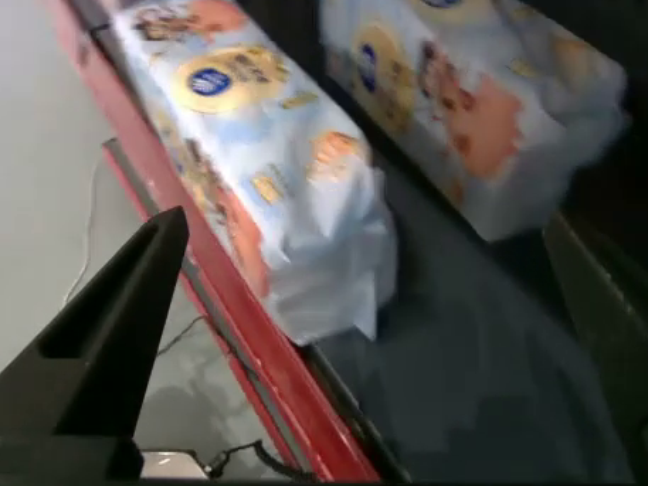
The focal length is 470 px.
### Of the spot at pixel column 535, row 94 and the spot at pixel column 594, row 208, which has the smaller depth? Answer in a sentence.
Of the spot at pixel column 535, row 94 and the spot at pixel column 594, row 208, the lower depth value goes to the spot at pixel column 535, row 94.

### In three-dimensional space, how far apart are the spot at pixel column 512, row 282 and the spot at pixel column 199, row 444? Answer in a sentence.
Going straight from the spot at pixel column 512, row 282 to the spot at pixel column 199, row 444 covers 103 centimetres.

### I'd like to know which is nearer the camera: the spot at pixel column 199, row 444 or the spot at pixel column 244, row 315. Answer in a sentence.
In the comparison between the spot at pixel column 199, row 444 and the spot at pixel column 244, row 315, the closer to the camera is the spot at pixel column 244, row 315.

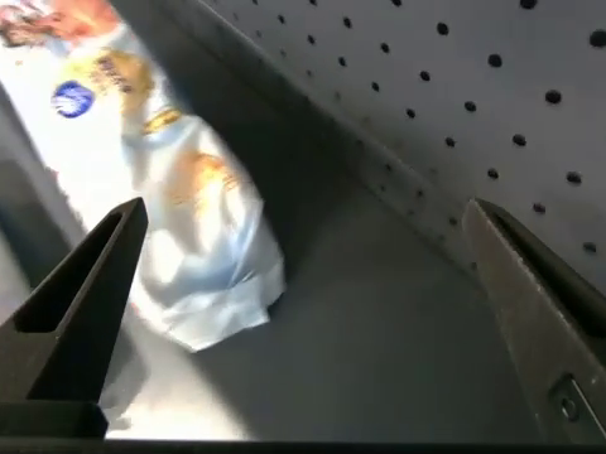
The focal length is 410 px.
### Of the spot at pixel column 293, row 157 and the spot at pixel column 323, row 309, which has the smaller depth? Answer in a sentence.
Of the spot at pixel column 293, row 157 and the spot at pixel column 323, row 309, the lower depth value goes to the spot at pixel column 323, row 309.

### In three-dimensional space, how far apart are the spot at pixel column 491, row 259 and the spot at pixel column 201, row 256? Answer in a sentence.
Going straight from the spot at pixel column 491, row 259 to the spot at pixel column 201, row 256 covers 10 centimetres.

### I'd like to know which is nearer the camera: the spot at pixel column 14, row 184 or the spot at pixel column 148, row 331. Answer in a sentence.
In the comparison between the spot at pixel column 14, row 184 and the spot at pixel column 148, row 331, the closer to the camera is the spot at pixel column 148, row 331.

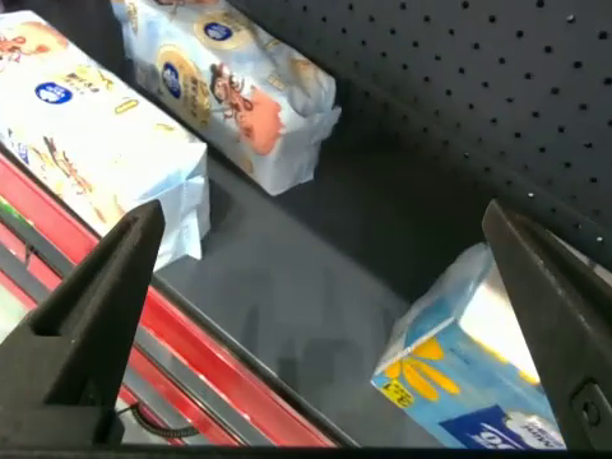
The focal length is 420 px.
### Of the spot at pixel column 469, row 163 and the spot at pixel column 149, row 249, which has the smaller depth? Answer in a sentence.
Of the spot at pixel column 469, row 163 and the spot at pixel column 149, row 249, the lower depth value goes to the spot at pixel column 149, row 249.

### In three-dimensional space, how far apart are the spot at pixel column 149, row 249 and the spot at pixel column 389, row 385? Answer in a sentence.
Going straight from the spot at pixel column 149, row 249 to the spot at pixel column 389, row 385 covers 29 centimetres.

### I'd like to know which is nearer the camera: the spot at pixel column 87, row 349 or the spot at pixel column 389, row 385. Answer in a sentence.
In the comparison between the spot at pixel column 87, row 349 and the spot at pixel column 389, row 385, the closer to the camera is the spot at pixel column 87, row 349.

